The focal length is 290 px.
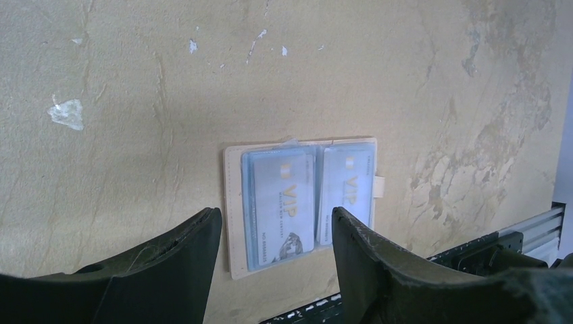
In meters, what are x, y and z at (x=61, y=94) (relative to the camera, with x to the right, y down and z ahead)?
(-0.129, -0.039, 0.161)

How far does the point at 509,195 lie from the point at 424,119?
0.274m

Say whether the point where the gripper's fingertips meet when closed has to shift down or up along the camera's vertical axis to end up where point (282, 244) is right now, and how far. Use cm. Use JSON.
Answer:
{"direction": "down", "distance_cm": 4.0}

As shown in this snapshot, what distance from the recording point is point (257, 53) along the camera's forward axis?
0.217 m

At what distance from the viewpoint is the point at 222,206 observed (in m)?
0.219

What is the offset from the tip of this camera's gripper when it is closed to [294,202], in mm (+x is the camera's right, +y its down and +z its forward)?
(10, 6, 91)

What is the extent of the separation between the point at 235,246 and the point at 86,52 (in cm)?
15.7

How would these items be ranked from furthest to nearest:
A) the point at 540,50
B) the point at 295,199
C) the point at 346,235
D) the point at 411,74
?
1. the point at 540,50
2. the point at 411,74
3. the point at 295,199
4. the point at 346,235

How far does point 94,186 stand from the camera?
0.175 metres

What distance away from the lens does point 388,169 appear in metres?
0.310

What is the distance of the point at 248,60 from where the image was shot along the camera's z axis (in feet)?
0.703

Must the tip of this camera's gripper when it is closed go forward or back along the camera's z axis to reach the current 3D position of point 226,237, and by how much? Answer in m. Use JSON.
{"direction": "forward", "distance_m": 0.075}

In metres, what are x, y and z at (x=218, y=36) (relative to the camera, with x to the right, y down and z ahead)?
(-0.050, -0.090, 0.201)

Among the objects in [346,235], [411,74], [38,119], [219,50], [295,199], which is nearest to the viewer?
[346,235]

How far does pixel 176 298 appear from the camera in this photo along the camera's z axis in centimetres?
8.8

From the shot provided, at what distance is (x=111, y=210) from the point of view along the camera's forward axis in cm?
18.1

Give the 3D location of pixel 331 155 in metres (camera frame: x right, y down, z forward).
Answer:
(0.035, -0.008, 0.254)

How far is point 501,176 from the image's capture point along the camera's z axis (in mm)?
451

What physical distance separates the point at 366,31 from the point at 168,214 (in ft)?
0.761

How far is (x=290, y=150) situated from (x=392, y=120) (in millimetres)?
132

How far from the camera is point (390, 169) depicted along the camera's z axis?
0.313 metres

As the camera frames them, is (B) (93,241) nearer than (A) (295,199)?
Yes

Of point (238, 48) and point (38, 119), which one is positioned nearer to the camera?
point (38, 119)

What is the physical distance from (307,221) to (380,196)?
10.2 cm

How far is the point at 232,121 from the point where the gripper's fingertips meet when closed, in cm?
9.4

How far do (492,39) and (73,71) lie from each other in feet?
1.529

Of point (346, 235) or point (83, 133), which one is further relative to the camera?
point (83, 133)
